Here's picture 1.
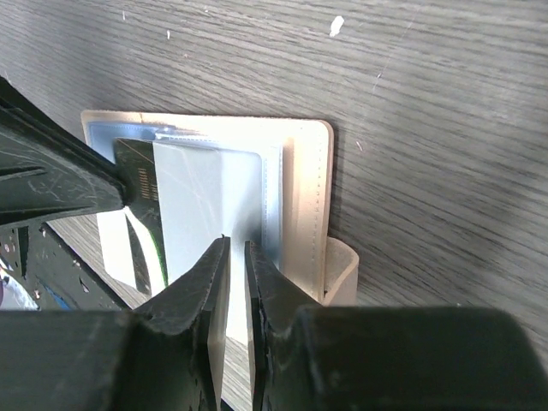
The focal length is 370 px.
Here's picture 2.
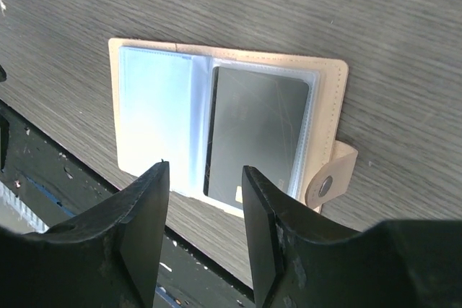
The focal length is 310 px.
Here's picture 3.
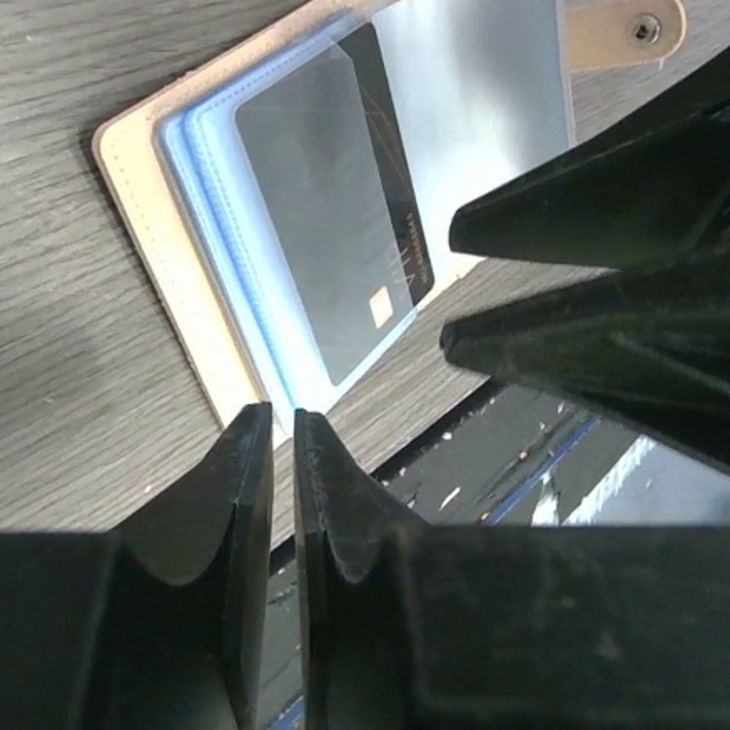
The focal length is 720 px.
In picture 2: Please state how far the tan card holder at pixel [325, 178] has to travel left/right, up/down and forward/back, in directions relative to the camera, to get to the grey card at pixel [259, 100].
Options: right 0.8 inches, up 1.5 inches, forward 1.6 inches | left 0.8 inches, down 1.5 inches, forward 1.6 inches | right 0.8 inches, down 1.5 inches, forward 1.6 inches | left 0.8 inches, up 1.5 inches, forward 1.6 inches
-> left 0.8 inches, up 1.5 inches, forward 1.6 inches
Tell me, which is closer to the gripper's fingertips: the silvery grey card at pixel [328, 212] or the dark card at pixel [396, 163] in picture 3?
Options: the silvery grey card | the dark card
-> the silvery grey card
